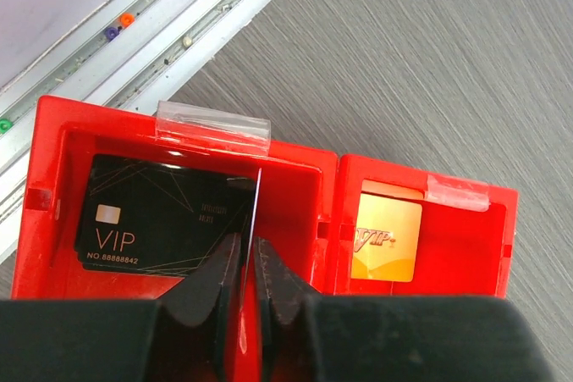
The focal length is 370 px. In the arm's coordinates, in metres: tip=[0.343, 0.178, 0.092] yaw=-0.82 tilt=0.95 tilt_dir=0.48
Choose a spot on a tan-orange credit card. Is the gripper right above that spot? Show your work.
Tan-orange credit card: pixel (388, 215)
Going straight down, the gripper lands at: (200, 232)
Offset right in the image ≈ 0.119 m
Offset up in the image ≈ 0.010 m
Image right, in the arm's axes = (cos(yaw), sin(yaw)) = (cos(-0.82), sin(-0.82)) = (0.682, -0.731)
Image up, in the arm's axes = (-sin(yaw), cos(yaw)) = (0.731, 0.682)
Move = offset right * image right + offset up * image up = 0.119 * (0.682, -0.731) + 0.010 * (0.731, 0.682) = (0.088, -0.080) m
New position = tip + move = (0.343, 0.178) + (0.088, -0.080) = (0.431, 0.098) m
Length of the move = sqrt(0.088^2 + (-0.080)^2) = 0.119 m
Lined up (within 0.02 m)? 0.119 >= 0.02, so no
